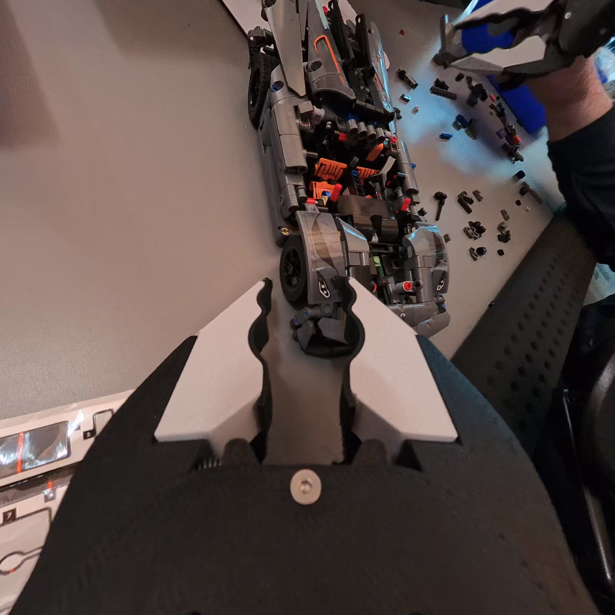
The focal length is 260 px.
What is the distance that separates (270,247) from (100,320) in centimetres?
11.2

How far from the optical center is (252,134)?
22.2 centimetres

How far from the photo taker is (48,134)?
0.153m

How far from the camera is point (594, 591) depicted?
154mm

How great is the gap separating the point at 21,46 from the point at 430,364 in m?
0.296

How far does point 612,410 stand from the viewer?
176 millimetres

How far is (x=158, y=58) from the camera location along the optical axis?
0.671ft

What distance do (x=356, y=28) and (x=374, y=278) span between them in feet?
0.647

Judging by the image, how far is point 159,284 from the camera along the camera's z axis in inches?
6.02

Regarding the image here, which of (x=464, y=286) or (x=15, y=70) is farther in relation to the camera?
(x=464, y=286)

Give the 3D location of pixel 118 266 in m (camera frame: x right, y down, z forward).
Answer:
(-0.107, -0.023, 0.146)

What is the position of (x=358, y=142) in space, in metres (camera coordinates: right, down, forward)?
(0.037, -0.120, 0.187)

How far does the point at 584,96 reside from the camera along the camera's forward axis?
1.207 feet

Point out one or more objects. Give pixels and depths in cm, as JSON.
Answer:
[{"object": "partly built grey lego car", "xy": [336, 159], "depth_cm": 19.8}, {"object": "sticker sheet", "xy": [30, 449], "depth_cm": 11.0}, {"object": "white table", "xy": [133, 233], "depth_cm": 15.6}, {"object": "black perforated panel", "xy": [532, 332], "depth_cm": 26.7}]

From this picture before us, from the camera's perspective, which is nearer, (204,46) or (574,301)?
(204,46)

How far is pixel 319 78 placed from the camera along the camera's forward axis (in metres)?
0.174

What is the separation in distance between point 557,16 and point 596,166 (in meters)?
0.230

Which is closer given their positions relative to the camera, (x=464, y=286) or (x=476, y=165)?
(x=464, y=286)
